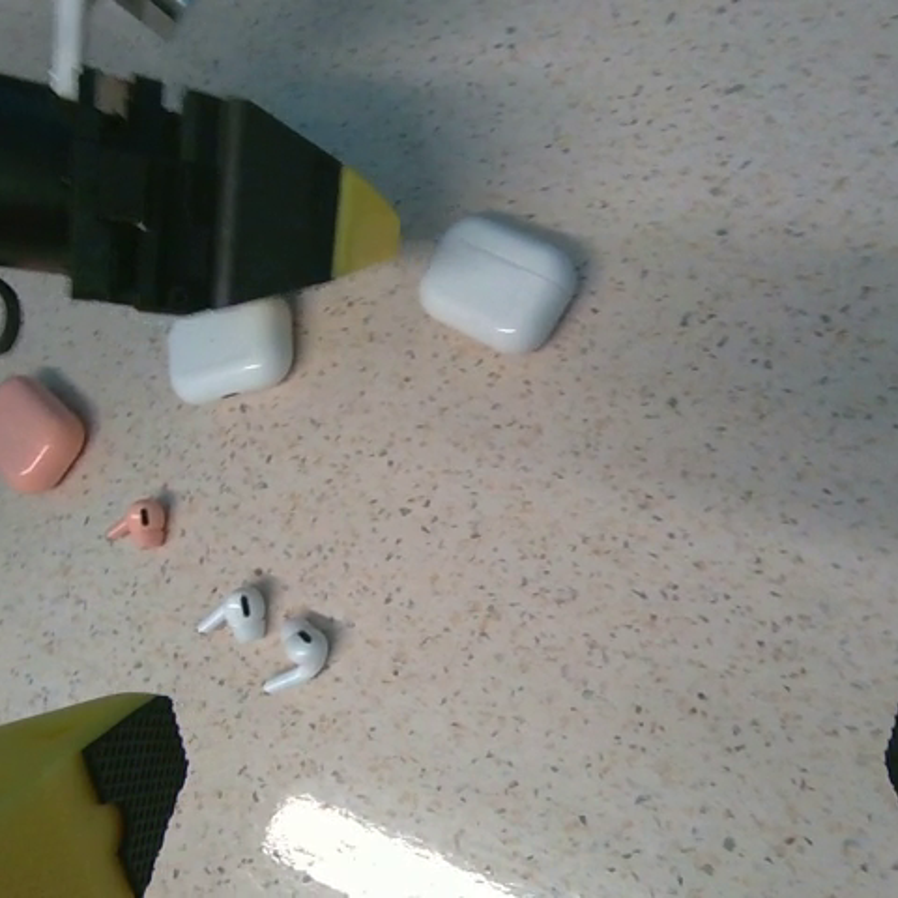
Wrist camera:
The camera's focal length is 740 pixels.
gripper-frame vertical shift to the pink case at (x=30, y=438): Down 7 centimetres
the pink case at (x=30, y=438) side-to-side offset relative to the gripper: Left 23 centimetres
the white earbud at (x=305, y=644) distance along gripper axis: 15 centimetres
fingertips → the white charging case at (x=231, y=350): 26 centimetres
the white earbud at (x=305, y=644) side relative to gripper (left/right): Left
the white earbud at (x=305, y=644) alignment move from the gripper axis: Left 8 centimetres and down 11 centimetres
